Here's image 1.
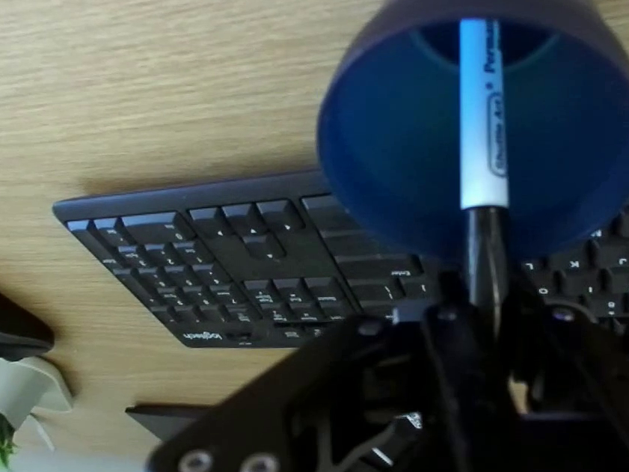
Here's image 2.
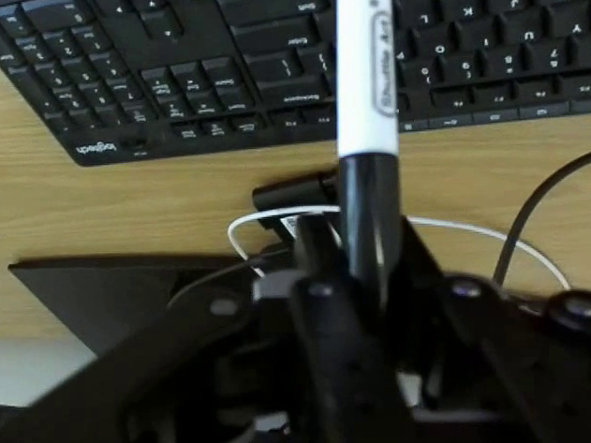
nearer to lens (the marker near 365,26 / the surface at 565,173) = The marker near 365,26
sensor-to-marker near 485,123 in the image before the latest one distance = 13.7cm
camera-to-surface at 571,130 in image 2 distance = 40.9cm
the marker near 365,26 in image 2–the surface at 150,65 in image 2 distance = 25.6cm
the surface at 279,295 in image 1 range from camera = 32.6cm
